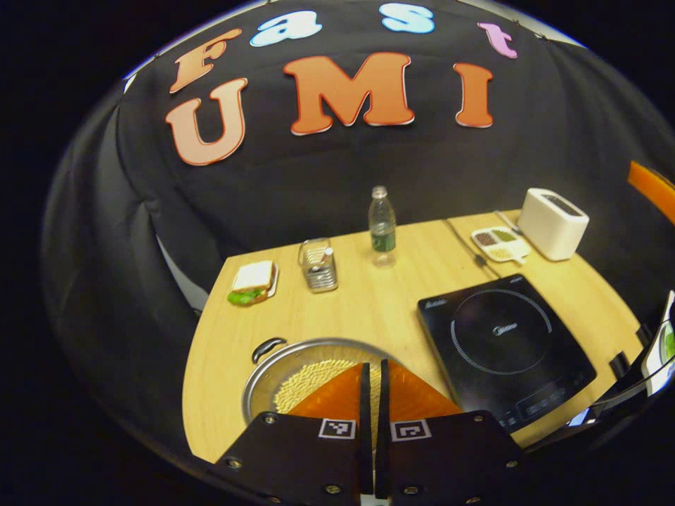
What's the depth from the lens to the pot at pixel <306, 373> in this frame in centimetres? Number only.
32.0

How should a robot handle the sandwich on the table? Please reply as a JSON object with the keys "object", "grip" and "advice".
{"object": "sandwich", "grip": "gentle", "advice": "Hold it lightly and keep it level so that the bread is not crushed and the filling does not fall out."}

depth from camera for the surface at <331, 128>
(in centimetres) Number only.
57.8

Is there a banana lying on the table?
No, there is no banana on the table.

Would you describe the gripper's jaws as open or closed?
Closed, or very nearly so.

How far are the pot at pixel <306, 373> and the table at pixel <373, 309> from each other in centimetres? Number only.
21.4

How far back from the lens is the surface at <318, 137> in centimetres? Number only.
59.6

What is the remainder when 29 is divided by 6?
Five.

